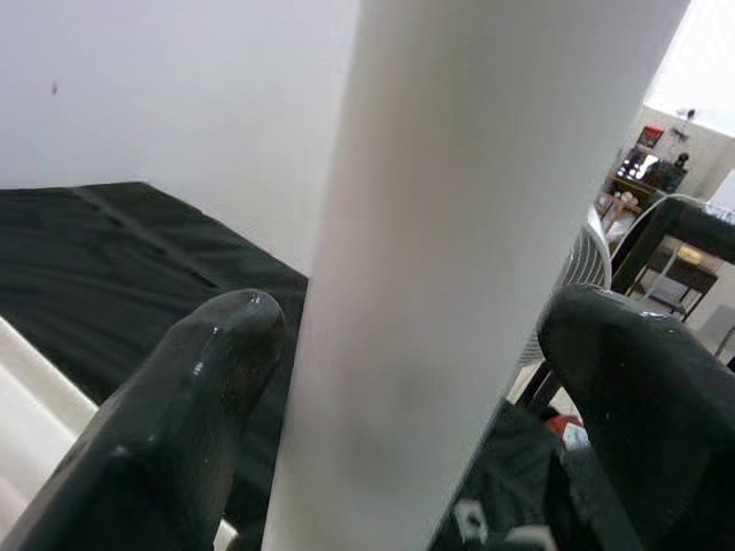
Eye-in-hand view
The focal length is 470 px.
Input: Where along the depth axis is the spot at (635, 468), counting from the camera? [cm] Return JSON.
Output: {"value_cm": 7.0}
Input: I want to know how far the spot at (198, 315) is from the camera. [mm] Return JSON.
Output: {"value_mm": 80}
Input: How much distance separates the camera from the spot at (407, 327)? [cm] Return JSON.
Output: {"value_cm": 6.9}
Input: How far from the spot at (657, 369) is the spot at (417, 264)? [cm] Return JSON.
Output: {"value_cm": 3.7}
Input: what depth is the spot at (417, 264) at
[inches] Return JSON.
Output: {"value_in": 2.6}
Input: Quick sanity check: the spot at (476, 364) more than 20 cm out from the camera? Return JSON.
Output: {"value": false}
